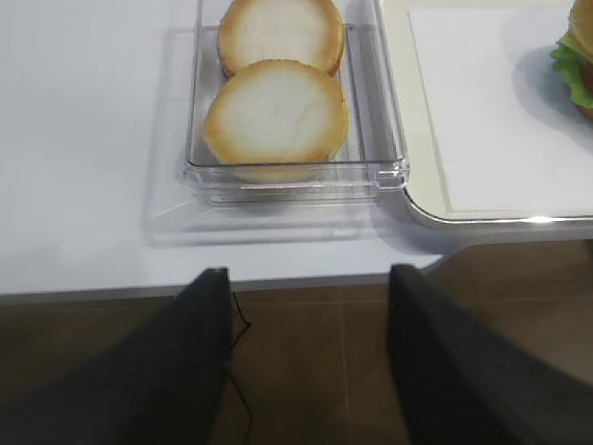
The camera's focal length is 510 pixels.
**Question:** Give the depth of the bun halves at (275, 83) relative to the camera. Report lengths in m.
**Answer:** Approx. 0.341m.

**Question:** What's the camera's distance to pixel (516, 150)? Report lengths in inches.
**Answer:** Approx. 14.5in.

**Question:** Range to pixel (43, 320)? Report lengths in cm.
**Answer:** Approx. 122.7cm.

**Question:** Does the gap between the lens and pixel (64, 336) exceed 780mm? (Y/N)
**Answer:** Y.

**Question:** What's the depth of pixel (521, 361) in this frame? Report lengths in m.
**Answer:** Approx. 0.076m.

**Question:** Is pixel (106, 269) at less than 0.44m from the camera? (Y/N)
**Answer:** Y.

